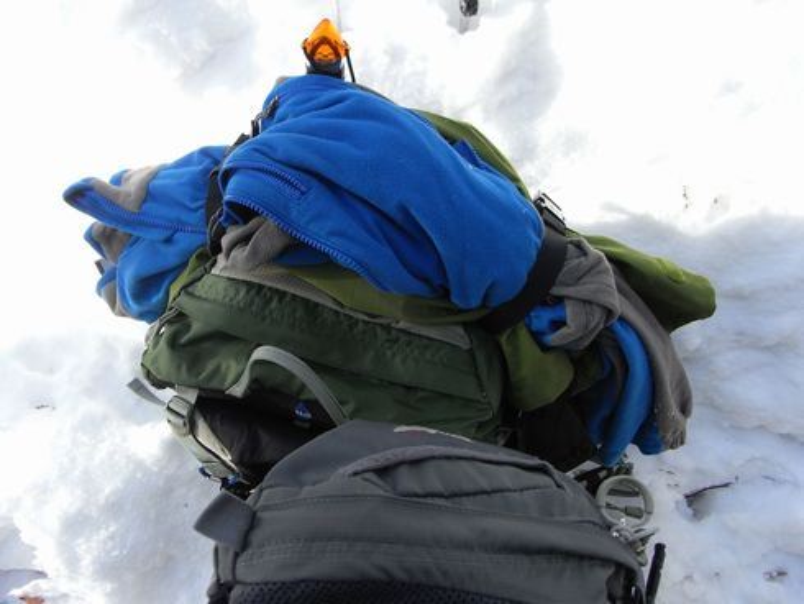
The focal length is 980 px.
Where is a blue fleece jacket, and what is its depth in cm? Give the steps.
Pixel: (384, 194)
Edges: (253, 138), (532, 263)
Span in pixels = √((532 − 253)² + (263 − 138)²) = 306 px
Actual span ≈ 26.8 cm
Distance from the camera = focal length × actual span ÷ span in pixels = 980 × 26.8 ÷ 306 = 85.8 cm
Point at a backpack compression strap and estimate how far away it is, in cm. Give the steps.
Pixel: (537, 271)
Edges: (499, 334), (560, 214)
Span in pixels = √((560 − 499)² + (334 − 214)²) = 135 px
Actual span ≈ 12.6 cm
Distance from the camera = focal length × actual span ÷ span in pixels = 980 × 12.6 ÷ 135 = 91.5 cm
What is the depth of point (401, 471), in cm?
76.2
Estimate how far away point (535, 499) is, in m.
0.801
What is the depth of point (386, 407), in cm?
91.2
